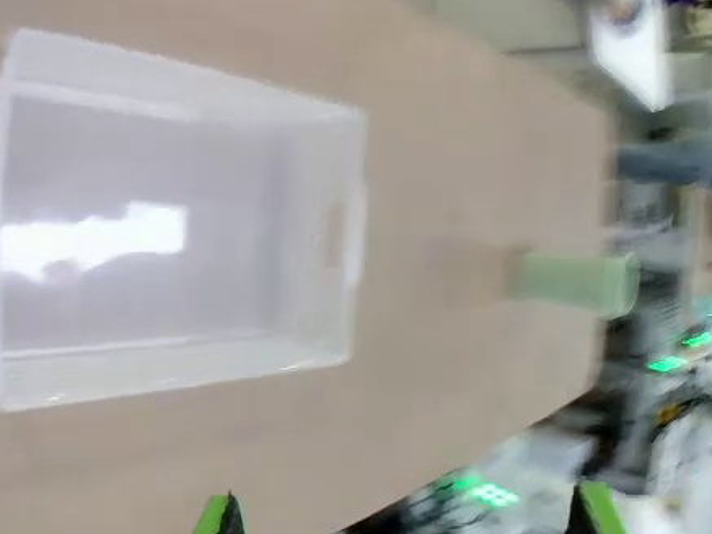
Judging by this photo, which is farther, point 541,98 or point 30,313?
point 541,98

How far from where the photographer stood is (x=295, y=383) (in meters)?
0.540

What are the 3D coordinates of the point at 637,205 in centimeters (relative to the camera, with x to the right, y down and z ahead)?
(172.2, -40.3, 334.3)

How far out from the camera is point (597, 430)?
2.744 meters

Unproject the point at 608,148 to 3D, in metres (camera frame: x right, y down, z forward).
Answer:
(0.493, -0.241, 1.079)

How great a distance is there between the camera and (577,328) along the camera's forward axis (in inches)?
40.78

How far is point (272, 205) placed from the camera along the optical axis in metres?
0.503

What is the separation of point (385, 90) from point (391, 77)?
1.9 centimetres

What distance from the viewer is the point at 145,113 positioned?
0.406m

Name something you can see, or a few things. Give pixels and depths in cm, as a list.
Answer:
- cup [574, 279]: 79.7 cm
- basket [165, 372]: 38.0 cm

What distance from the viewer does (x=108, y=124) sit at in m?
0.385

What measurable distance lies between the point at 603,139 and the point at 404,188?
0.620 meters

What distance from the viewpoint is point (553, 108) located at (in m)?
0.882

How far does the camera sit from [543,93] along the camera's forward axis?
85.2cm

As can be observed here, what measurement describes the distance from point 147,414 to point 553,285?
0.602 metres

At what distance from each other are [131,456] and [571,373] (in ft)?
2.799

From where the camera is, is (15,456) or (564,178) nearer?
(15,456)

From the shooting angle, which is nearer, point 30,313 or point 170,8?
point 30,313
